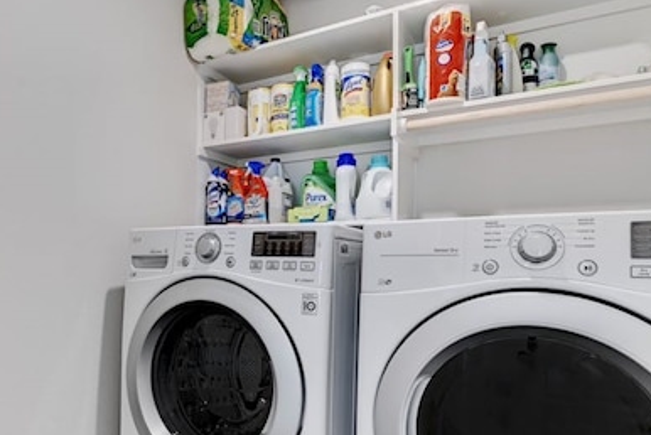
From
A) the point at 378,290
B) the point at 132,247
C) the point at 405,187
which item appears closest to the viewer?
the point at 378,290

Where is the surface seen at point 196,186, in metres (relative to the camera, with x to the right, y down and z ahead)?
(-0.53, -0.12, 1.79)

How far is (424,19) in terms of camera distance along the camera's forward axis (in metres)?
1.67

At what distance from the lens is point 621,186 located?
1602mm

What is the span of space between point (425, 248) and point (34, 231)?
974 millimetres

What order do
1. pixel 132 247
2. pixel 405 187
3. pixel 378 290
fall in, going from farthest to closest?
1. pixel 405 187
2. pixel 132 247
3. pixel 378 290

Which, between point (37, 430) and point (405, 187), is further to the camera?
point (405, 187)

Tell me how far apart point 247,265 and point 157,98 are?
852mm

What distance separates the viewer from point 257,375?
115 centimetres

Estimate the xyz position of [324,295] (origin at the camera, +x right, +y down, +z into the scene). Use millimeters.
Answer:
(-9, 177, 1018)

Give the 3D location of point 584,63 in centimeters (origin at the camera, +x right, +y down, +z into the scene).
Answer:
(79, -47, 168)

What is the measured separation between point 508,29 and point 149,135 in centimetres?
127

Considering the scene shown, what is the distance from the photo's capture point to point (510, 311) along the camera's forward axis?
2.97ft

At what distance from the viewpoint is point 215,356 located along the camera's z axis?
120 cm

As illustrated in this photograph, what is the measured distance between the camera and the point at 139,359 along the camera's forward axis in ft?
3.73

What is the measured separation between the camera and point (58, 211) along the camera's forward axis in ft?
3.82

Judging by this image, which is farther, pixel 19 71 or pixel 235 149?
pixel 235 149

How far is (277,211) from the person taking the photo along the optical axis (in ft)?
5.80

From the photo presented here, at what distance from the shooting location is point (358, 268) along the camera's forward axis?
1.24 meters

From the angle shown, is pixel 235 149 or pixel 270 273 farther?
pixel 235 149

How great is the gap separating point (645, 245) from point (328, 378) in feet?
2.02

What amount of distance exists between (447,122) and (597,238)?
0.73m

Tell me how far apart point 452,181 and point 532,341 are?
2.99ft
